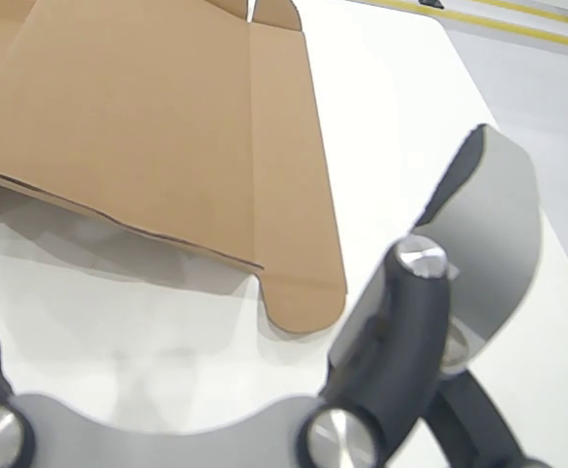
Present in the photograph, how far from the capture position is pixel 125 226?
264 mm

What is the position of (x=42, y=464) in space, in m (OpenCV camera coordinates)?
(-0.030, 0.029, 0.059)

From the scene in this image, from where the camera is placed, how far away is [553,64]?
96.33 inches

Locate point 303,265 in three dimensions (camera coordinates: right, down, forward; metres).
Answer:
(0.013, 0.021, 0.342)

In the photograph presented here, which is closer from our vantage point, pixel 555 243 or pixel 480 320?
pixel 480 320

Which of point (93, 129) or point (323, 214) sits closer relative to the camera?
point (93, 129)

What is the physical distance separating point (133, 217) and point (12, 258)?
0.276ft

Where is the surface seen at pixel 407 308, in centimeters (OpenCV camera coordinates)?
(1.9, 1.2, 8.5)

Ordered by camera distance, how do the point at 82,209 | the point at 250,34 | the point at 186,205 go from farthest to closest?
1. the point at 250,34
2. the point at 186,205
3. the point at 82,209

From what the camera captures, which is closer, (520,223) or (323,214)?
(520,223)

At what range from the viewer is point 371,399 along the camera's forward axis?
76mm

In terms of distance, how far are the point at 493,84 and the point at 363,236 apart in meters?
2.078

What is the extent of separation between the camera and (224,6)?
0.468 m

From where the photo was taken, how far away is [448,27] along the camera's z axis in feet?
7.753

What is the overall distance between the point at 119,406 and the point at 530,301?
0.310 metres

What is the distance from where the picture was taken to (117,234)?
30.9 centimetres

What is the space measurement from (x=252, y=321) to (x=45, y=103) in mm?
196

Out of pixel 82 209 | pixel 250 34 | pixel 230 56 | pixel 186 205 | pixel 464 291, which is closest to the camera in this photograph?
pixel 464 291

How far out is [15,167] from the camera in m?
0.239

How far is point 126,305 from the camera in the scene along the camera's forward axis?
0.944 feet

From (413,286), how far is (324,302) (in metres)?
0.244

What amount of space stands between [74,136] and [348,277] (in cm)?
21.4

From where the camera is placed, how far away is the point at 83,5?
0.337 metres
